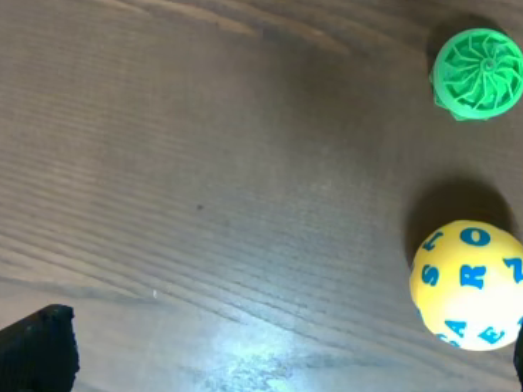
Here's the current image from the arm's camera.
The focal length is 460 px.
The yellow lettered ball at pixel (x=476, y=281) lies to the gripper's right.
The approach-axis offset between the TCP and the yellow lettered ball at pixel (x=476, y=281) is 4.0 inches.
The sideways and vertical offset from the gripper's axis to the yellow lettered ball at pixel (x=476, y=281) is 3.5 inches right and 2.8 inches down.
